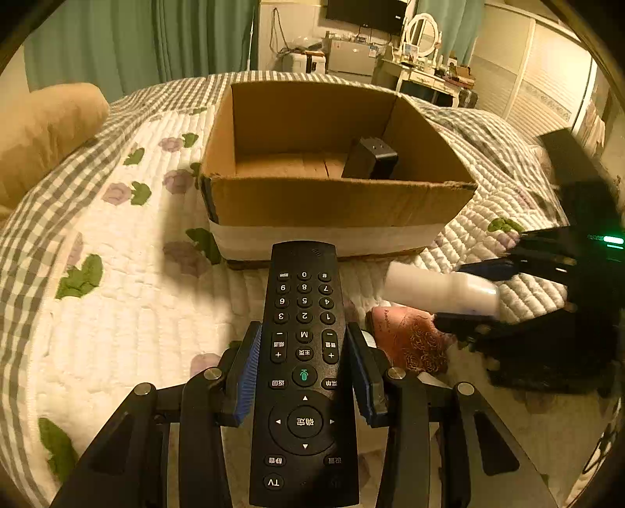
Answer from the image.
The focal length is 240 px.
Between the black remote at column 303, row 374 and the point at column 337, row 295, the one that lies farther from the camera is the point at column 337, row 295.
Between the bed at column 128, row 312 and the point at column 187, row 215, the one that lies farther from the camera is the point at column 187, row 215.
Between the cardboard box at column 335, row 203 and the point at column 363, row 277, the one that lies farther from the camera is the point at column 363, row 277.
